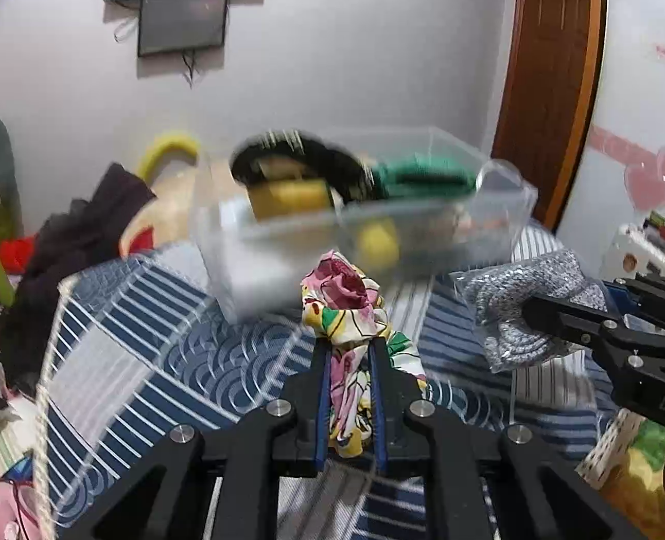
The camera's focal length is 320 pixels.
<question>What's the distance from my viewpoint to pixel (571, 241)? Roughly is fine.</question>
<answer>112cm</answer>
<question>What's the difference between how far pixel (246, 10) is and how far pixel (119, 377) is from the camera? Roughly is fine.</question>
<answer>88cm</answer>
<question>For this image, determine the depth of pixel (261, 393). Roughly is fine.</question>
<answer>18cm</answer>
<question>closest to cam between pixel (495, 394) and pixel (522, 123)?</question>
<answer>Pixel (495, 394)</answer>
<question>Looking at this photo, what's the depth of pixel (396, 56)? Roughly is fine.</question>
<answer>146cm</answer>
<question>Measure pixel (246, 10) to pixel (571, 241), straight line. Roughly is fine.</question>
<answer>182cm</answer>
